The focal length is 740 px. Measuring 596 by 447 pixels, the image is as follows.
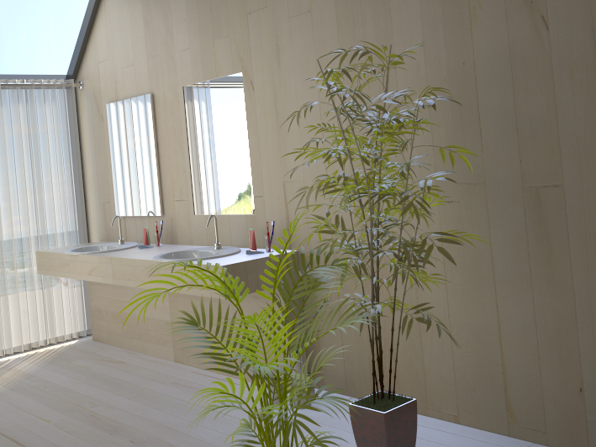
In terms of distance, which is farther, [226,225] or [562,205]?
[226,225]

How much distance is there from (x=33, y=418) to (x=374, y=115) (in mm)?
2620

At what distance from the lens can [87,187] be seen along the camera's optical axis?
6.11 meters

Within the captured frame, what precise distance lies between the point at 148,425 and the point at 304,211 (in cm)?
138

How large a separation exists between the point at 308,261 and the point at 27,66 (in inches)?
504

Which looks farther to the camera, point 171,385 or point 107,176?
point 107,176

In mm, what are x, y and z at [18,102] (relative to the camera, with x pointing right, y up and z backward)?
(-2149, 933, -5646)

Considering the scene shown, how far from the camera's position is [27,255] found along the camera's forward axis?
18.9 feet

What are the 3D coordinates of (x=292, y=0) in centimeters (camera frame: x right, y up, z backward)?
(-3, 123, -402)

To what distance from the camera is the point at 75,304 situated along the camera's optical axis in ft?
19.6

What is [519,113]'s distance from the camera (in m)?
3.10

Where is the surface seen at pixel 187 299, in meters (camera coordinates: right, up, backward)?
(-0.72, -0.49, -4.92)

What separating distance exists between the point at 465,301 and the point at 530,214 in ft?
1.77

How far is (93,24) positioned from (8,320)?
2.35 m

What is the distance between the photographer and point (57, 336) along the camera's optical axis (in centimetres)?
595

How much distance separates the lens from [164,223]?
5.28 meters

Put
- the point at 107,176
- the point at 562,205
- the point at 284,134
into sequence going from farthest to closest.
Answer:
the point at 107,176
the point at 284,134
the point at 562,205

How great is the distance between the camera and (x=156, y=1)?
198 inches

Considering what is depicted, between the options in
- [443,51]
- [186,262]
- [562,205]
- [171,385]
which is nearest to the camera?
[186,262]

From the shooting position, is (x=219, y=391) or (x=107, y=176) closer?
(x=219, y=391)

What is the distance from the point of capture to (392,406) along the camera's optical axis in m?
3.06

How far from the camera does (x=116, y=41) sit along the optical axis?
18.0 feet

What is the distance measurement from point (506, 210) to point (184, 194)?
2485mm
